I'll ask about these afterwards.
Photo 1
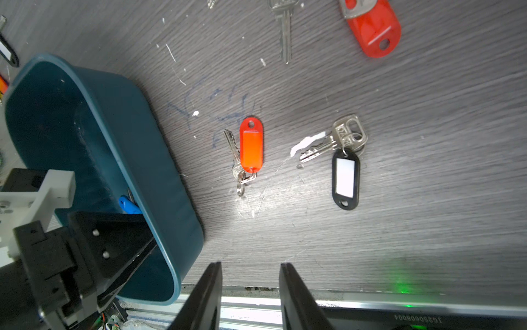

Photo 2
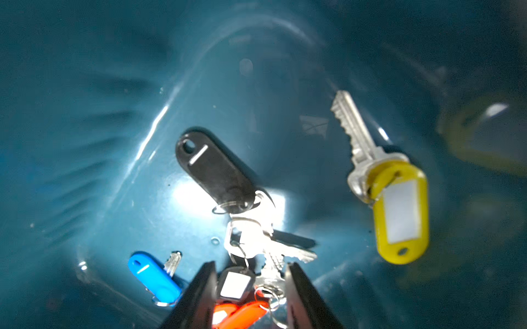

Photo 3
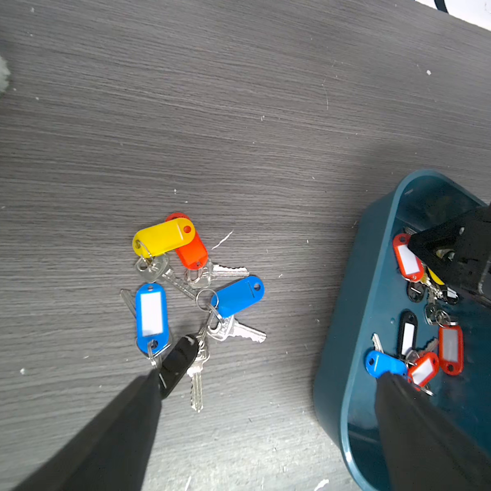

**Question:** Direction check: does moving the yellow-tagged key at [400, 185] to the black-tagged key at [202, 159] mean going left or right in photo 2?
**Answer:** Left

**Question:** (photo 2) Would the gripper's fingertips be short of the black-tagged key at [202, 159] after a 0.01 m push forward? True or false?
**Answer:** True

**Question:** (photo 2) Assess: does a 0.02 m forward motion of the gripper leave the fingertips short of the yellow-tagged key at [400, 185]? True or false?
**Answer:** False

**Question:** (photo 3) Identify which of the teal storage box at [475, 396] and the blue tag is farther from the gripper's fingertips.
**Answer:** The teal storage box

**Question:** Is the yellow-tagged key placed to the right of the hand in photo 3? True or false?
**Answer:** False

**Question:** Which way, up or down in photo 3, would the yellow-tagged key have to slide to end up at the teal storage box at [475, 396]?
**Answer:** Down

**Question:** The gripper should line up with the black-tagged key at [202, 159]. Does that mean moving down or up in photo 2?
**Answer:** Up

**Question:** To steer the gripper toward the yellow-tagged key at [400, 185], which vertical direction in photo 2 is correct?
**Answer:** Up

